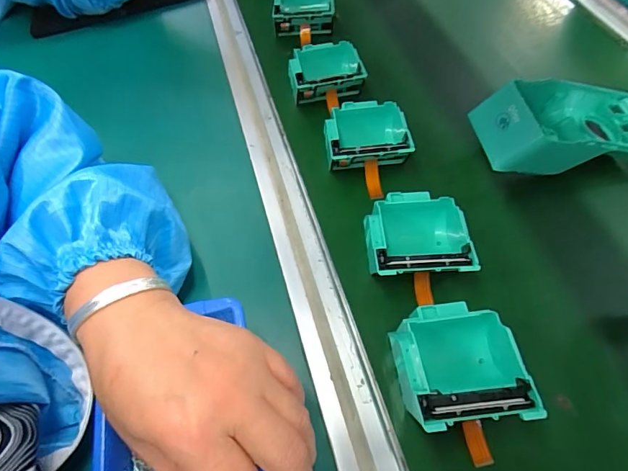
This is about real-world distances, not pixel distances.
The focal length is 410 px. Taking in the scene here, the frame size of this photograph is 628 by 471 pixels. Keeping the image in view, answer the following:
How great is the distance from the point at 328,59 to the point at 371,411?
362 mm

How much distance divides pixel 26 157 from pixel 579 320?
1.429ft

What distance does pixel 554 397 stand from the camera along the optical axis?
0.958ft

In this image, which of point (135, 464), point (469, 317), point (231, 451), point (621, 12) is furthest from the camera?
point (621, 12)

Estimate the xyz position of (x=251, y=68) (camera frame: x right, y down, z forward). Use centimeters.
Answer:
(-7.6, -20.2, 48.9)

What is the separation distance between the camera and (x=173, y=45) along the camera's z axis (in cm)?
54.4

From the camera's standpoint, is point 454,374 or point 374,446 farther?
point 454,374

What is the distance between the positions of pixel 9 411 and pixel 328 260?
0.787ft

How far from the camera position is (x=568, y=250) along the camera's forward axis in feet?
1.18

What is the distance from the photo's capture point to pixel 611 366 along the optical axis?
31.0cm

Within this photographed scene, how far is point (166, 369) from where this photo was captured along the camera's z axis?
205mm

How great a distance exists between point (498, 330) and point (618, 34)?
43.5 centimetres

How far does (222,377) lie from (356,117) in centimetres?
28.9

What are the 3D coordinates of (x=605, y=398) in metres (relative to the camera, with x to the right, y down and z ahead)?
(0.200, 0.112, 0.299)

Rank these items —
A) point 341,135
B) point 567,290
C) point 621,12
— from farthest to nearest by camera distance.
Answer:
point 621,12 > point 341,135 > point 567,290

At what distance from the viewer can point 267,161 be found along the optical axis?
0.40 meters

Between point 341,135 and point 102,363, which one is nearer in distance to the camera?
point 102,363

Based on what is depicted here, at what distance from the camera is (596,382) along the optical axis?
30.5 centimetres

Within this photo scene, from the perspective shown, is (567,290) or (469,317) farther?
(567,290)

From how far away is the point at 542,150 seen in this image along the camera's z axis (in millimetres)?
352

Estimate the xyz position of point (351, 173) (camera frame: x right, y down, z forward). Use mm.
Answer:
(35, -60, 405)

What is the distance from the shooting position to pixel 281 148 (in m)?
0.41

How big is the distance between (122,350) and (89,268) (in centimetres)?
6.4
